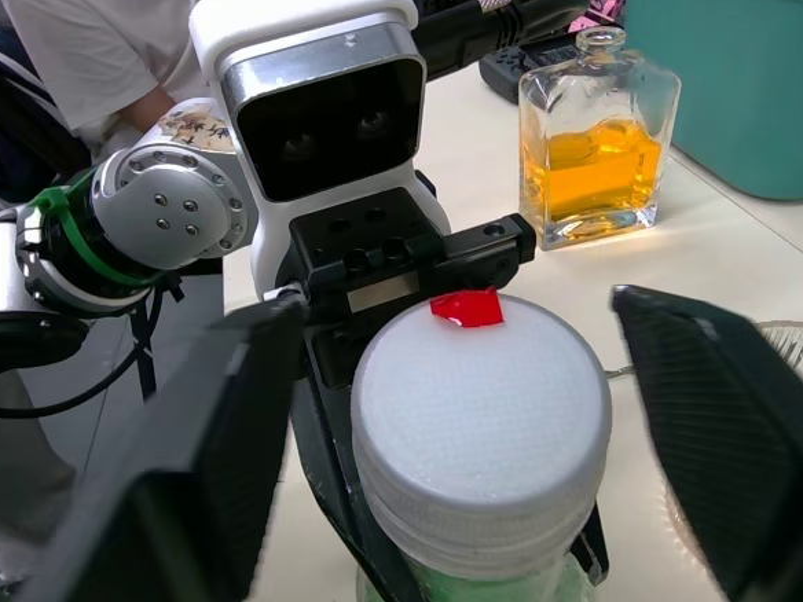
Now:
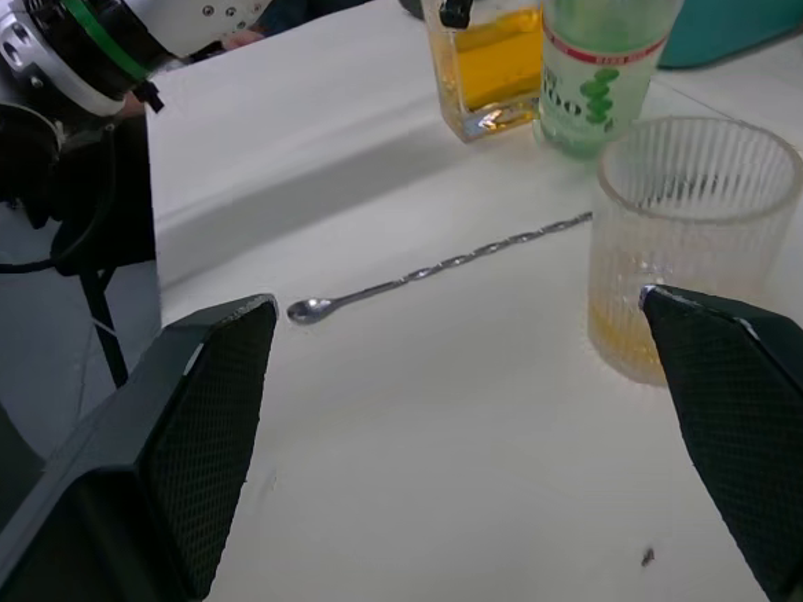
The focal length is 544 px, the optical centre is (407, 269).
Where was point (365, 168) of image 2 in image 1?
hidden
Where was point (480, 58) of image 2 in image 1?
[571, 174]
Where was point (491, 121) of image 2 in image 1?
[569, 232]
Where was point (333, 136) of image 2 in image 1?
hidden
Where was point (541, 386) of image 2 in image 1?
[614, 552]
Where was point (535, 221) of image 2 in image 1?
[612, 354]
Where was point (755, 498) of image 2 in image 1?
on the gripper
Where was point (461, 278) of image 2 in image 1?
hidden
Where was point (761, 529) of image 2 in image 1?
on the gripper
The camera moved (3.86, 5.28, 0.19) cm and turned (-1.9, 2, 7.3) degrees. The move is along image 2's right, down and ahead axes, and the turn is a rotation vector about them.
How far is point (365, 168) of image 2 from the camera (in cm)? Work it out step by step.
Match in image 1: hidden, so can't triangulate
Depth: about 39.8 cm
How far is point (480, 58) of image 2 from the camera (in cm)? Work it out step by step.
Match in image 1: (571, 174)
Lens distortion: small
Corrected for the turn = (571, 174) rotated by (1.9, -2, -7.3) degrees = (537, 137)
Parallax in y = 137 - 58 = 79 px
Pixels from centre = 137 - 269 = -132 px
Depth = (focal length * move down - pixels from centre * move ahead) / parallax = (544 * 5.28 - (-132) * 0.19) / 79 = (2872.32 - (-25.08)) / 79 = 2897.4 / 79 = 36.7 cm
